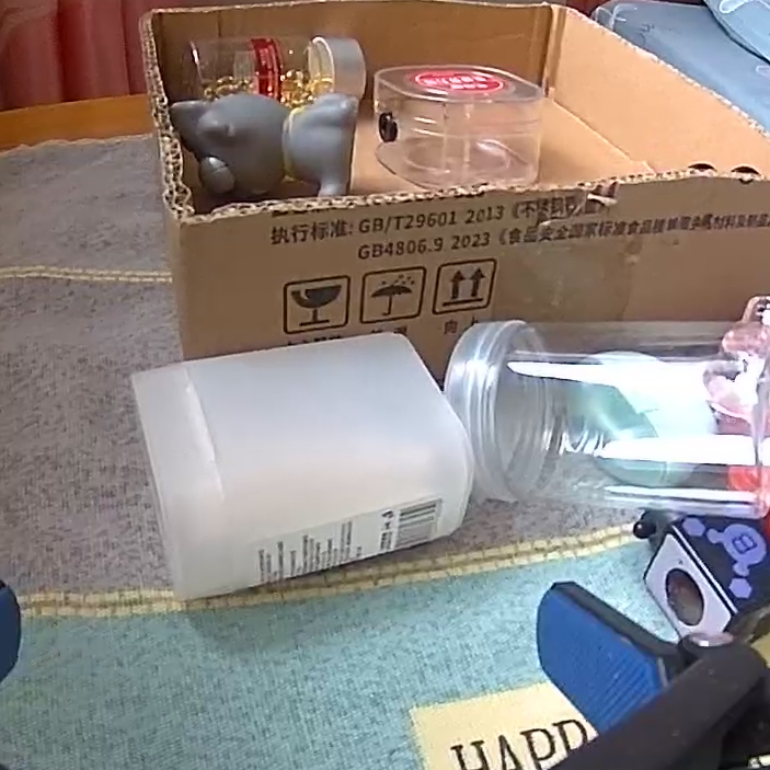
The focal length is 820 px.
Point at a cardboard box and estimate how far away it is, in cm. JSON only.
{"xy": [662, 206], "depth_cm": 24.6}
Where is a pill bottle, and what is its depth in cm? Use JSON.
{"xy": [297, 458], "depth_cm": 20.5}
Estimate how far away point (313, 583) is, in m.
0.224
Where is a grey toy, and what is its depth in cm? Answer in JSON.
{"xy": [248, 142], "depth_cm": 31.2}
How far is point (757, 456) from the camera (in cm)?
21.7
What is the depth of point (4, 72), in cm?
71.1
